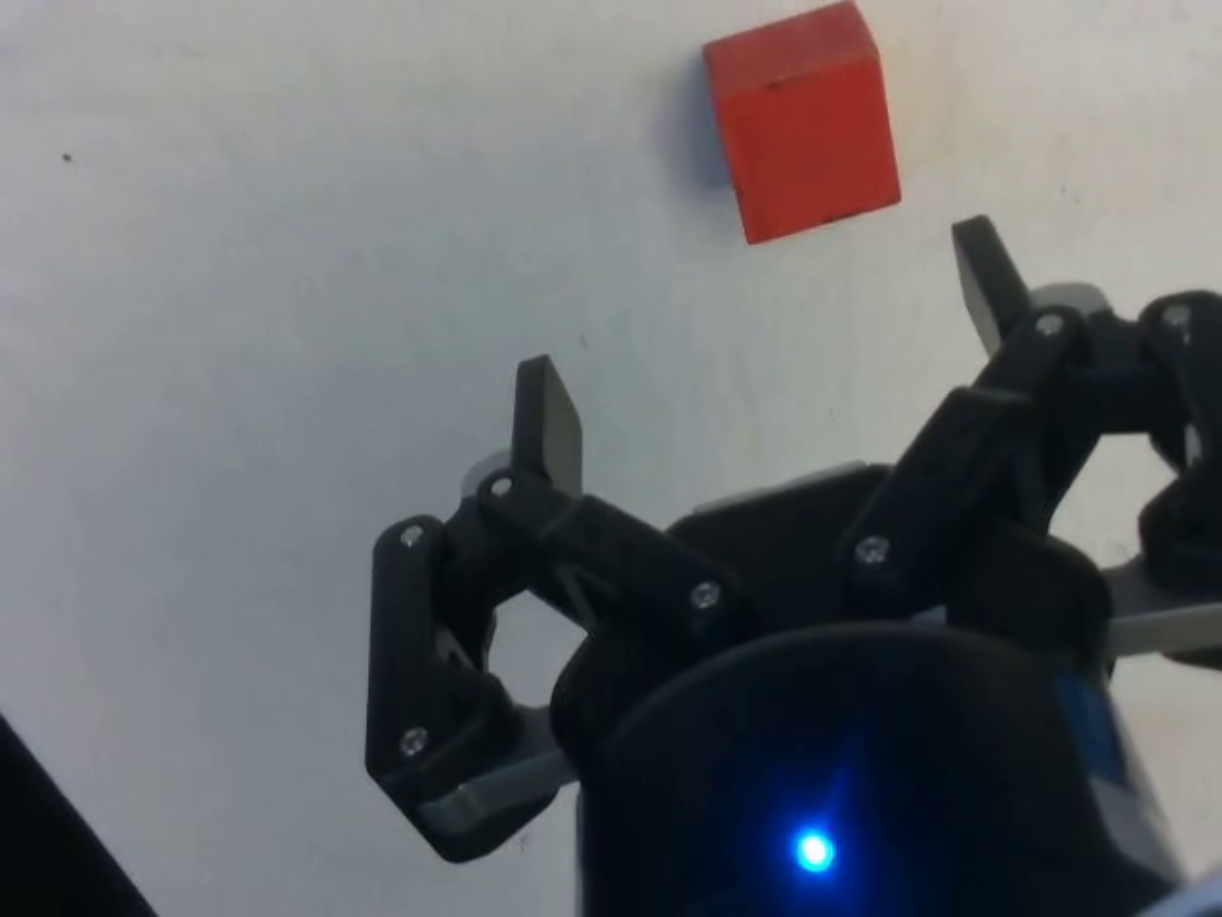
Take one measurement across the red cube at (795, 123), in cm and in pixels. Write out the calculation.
Actual span ≈ 4.7 cm
Edge pixels: (723, 143), (885, 99)
Apparent span = √((885 - 723)² + (143 - 99)²) = 168 px
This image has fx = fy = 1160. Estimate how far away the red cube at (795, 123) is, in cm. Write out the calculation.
Distance from the camera = focal length × actual span / apparent span = 1160 × 4.7 / 168 = 32.5 cm
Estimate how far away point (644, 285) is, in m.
0.431
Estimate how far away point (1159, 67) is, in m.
0.384
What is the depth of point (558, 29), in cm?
37.7
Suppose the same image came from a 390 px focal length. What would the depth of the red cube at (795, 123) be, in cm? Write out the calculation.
Distance from the camera = focal length × actual span / apparent span = 390 × 4.7 / 168 = 10.9 cm
